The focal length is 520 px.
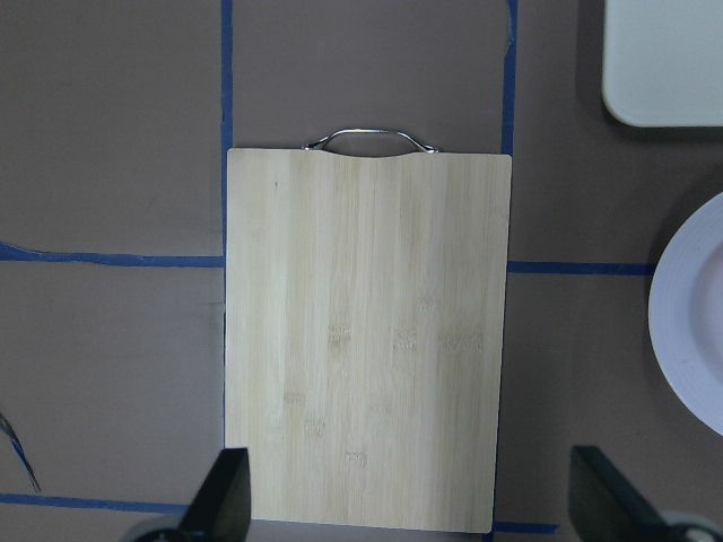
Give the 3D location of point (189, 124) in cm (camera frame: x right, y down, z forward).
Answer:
(-15.6, -12.8, 46.0)

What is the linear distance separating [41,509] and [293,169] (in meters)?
0.412

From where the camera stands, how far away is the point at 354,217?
0.451m

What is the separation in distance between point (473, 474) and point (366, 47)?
1.258ft

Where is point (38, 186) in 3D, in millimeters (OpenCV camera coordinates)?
(-298, -76, 474)

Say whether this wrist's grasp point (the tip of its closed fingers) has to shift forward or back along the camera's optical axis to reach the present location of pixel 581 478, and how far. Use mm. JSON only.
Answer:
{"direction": "back", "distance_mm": 22}

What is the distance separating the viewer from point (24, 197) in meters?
0.476

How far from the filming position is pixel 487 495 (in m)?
0.466

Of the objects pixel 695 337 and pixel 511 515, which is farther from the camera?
pixel 511 515

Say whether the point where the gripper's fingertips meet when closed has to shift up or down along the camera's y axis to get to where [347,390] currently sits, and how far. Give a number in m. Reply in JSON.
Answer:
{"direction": "down", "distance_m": 0.048}

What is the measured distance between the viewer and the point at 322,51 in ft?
1.463

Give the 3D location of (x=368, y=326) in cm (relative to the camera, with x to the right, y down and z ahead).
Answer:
(0.2, 5.0, 45.7)

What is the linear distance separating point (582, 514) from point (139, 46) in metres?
0.484

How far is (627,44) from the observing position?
426mm

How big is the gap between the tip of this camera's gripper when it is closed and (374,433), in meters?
0.316

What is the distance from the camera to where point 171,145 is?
1.517 feet

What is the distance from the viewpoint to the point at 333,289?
1.498 feet

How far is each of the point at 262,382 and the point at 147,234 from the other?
0.169 meters

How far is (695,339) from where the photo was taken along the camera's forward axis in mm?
427

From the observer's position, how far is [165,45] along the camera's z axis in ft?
1.491

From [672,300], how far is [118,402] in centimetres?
49.7

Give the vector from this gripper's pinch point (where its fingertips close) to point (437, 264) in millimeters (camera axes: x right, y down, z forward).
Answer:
(50, -63, 289)

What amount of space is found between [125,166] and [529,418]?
1.393 feet

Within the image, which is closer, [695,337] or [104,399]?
[695,337]
